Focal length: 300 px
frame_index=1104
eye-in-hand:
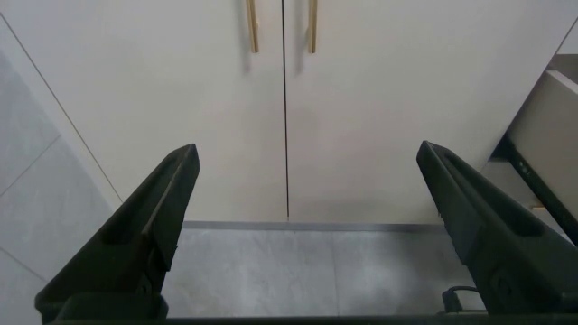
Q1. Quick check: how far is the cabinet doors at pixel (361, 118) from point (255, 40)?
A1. ~0.23 meters

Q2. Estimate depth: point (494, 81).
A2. ~0.47 meters

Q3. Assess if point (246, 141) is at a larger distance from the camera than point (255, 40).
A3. Yes

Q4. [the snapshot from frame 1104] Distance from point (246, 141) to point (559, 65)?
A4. ~0.54 meters

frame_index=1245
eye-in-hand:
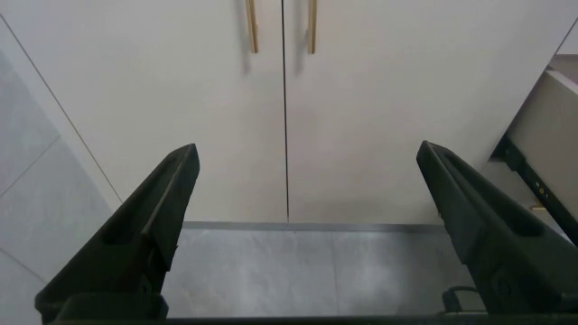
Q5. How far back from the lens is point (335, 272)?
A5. ~0.75 meters

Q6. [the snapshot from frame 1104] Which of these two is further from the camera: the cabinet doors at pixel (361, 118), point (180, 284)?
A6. Point (180, 284)

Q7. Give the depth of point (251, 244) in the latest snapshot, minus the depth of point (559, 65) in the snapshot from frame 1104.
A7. 0.35 meters

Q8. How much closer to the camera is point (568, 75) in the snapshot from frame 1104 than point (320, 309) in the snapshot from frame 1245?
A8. 0.22 meters

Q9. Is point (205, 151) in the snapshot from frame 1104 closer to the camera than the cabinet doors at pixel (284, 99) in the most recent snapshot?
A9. No

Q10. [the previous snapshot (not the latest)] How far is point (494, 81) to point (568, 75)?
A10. ~0.12 meters

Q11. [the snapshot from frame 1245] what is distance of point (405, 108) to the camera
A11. ~0.51 meters

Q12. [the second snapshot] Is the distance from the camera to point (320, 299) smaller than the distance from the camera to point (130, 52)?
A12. No

